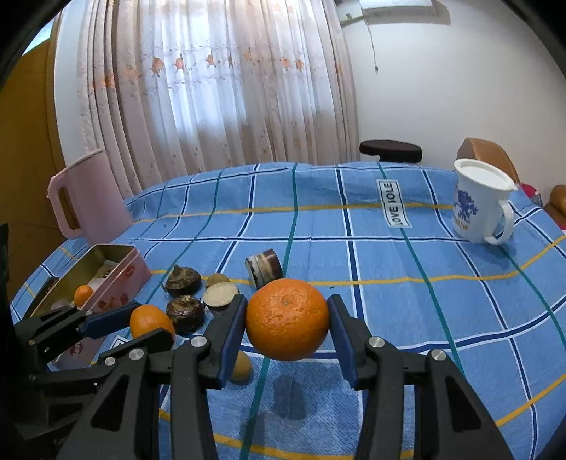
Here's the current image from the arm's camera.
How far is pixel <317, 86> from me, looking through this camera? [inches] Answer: That's 61.8 inches.
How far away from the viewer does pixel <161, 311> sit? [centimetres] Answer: Roughly 13.3 centimetres from the viewpoint.
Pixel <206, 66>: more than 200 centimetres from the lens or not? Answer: no
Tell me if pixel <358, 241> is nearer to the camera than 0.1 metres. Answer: no
